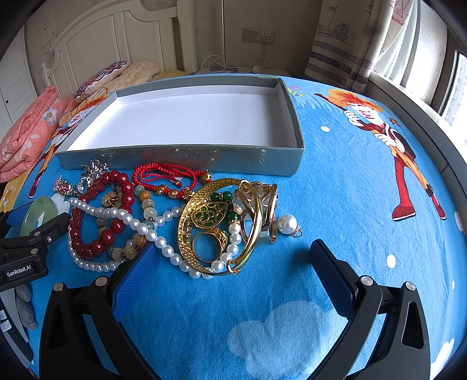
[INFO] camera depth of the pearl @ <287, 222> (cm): 11
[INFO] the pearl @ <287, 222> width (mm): 14
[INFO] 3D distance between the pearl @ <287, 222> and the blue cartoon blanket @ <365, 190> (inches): 4
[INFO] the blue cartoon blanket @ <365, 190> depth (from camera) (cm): 14
